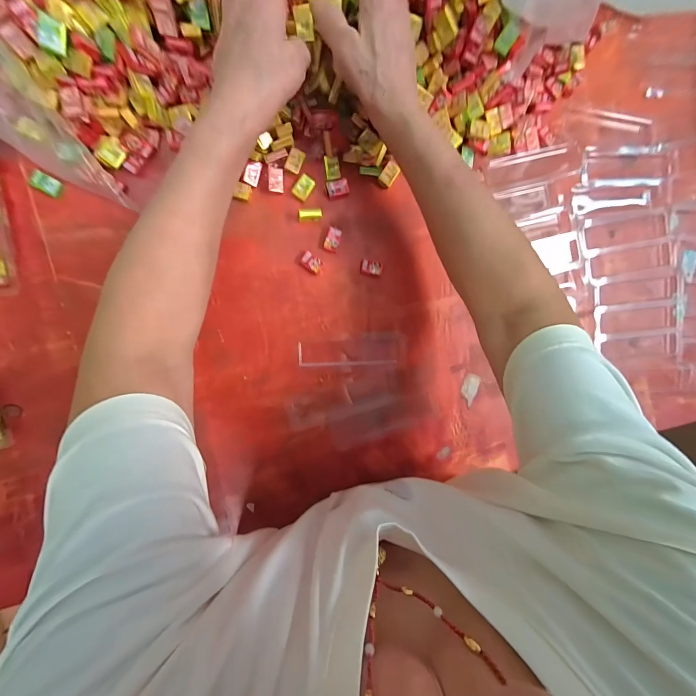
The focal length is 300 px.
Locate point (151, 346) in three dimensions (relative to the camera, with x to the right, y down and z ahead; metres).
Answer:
(-0.136, -0.001, 0.205)

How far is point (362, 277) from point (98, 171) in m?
0.286

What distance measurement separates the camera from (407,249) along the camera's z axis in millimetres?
365

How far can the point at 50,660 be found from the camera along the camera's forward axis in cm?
12.1

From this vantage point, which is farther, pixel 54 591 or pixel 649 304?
pixel 649 304

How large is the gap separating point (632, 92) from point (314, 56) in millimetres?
429

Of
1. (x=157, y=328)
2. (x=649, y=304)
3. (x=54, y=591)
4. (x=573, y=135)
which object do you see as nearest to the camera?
(x=54, y=591)

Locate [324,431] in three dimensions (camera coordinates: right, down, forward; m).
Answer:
(-0.029, 0.103, 0.368)

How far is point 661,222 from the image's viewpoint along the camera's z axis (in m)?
0.405

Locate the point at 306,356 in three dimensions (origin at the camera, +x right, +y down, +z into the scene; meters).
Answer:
(-0.051, 0.010, 0.359)

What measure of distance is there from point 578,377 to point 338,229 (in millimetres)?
276

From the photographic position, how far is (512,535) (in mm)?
198

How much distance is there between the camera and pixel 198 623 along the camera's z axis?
15.0cm

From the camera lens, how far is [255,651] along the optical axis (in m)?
0.149

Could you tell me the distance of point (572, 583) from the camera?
0.530 ft

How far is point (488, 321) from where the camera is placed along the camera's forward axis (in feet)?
0.905

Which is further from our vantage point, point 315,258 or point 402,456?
point 402,456

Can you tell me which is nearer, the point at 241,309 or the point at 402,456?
the point at 241,309

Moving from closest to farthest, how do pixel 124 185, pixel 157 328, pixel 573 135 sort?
pixel 157 328 → pixel 124 185 → pixel 573 135

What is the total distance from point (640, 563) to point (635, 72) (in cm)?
57.7

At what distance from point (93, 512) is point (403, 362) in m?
0.306

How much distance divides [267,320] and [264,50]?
0.231m

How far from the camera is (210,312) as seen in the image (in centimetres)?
33.9
